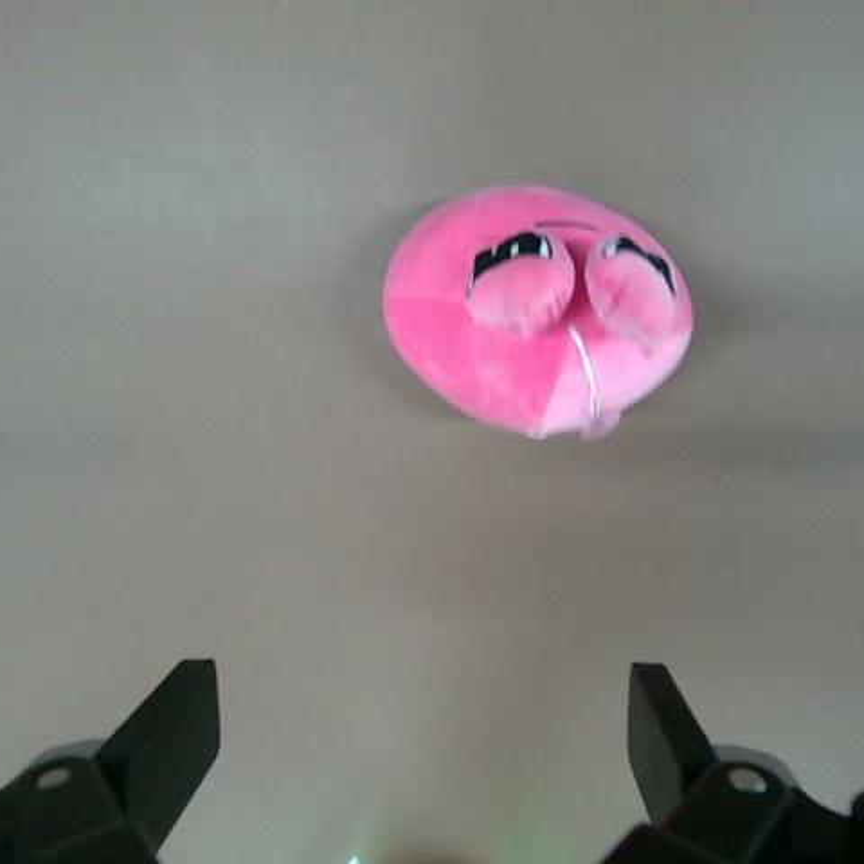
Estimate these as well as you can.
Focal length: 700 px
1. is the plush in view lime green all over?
No, it's pink.
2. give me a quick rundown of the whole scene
A round pink plush toy with black and white embroidered details lies on a plain grey surface. Two dark gripper fingers show at the bottom left and bottom right, open and not touching the toy.
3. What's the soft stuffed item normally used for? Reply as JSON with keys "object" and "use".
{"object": "plush toy", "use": "playing, cuddling or decoration"}
4. Confirm or deny: the toy @ column 537, row 310 is wider than 8 centimetres. Answer yes or no.
yes
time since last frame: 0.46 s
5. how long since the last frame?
0.46 s
